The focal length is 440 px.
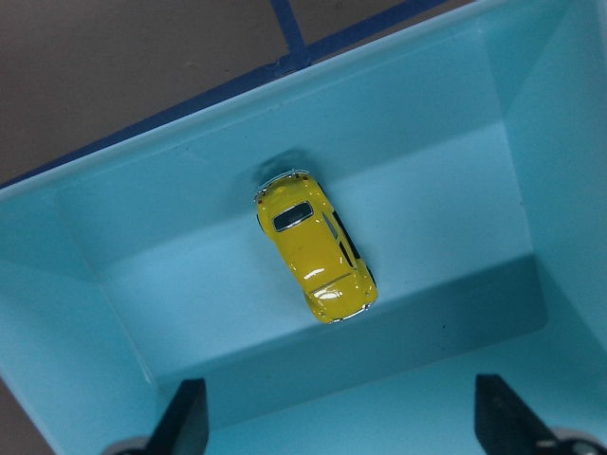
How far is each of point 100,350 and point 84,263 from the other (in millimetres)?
61

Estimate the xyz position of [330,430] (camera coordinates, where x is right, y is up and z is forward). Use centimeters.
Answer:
(1.8, -15.0, 32.6)

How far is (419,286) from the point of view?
0.318 m

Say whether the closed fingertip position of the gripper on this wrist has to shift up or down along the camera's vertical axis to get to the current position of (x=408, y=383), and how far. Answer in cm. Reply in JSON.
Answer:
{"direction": "down", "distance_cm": 6.0}

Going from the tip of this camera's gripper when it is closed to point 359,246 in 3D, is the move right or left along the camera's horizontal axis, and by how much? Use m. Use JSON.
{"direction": "right", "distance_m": 0.026}

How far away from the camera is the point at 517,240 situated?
1.003ft

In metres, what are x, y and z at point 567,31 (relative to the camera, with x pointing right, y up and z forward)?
(0.116, 0.087, 0.194)

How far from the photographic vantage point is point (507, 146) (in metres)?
0.285

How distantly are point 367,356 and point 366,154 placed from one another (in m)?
0.154

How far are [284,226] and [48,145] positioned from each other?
0.166 meters

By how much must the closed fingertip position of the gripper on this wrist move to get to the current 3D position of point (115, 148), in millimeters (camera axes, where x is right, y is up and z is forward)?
(-94, 92, 30)

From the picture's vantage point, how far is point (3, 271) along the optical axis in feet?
0.784

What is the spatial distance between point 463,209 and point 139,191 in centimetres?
21.7

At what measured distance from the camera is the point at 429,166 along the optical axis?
289mm

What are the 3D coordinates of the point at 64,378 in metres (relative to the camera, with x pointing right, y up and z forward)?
(-0.143, -0.090, 0.261)

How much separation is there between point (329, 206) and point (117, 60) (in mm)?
161

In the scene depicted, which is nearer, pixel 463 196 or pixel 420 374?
pixel 463 196

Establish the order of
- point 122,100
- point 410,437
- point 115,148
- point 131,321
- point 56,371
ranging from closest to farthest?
point 115,148, point 56,371, point 122,100, point 410,437, point 131,321

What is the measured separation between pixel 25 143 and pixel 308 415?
0.918ft

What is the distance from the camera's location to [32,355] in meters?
0.243

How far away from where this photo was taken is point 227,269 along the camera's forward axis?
0.314 metres

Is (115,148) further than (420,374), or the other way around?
(420,374)

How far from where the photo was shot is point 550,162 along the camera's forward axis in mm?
247

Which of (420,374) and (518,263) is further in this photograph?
(420,374)

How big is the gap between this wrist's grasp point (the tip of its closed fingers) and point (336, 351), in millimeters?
179

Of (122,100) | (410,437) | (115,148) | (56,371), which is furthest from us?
(410,437)

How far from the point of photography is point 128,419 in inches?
11.95
